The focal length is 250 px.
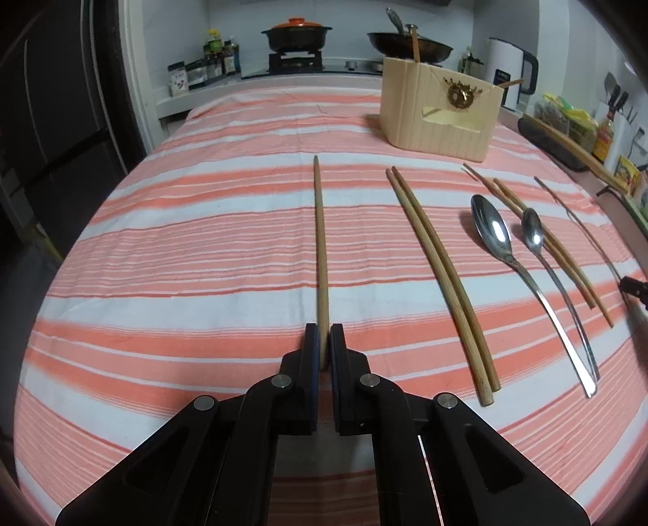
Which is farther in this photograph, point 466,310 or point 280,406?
point 466,310

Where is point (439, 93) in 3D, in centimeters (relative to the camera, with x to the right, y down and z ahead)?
(14.3, -21.2, 22.4)

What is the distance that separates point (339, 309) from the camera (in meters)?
0.14

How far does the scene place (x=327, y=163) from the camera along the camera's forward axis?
0.833ft

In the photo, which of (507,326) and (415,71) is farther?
(415,71)

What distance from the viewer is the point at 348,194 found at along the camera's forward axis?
0.22 meters

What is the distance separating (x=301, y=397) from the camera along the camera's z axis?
7.1 centimetres

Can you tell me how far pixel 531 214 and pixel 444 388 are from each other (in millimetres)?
189

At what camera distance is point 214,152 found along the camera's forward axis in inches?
11.42

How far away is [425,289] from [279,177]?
6.87 inches

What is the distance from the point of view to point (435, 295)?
0.15 metres

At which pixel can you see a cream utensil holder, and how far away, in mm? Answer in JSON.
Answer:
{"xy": [439, 113], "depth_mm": 246}

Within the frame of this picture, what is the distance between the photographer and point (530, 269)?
0.16 m

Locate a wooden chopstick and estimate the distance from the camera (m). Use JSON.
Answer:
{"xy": [319, 242], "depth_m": 0.175}

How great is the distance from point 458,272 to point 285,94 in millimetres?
548

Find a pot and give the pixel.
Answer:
(297, 34)

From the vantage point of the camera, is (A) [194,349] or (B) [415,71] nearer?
(A) [194,349]

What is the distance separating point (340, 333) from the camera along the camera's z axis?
113mm

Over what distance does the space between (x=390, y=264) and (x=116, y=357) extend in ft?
0.64

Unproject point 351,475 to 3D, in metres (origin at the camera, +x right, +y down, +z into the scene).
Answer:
(0.014, 0.093, 0.082)
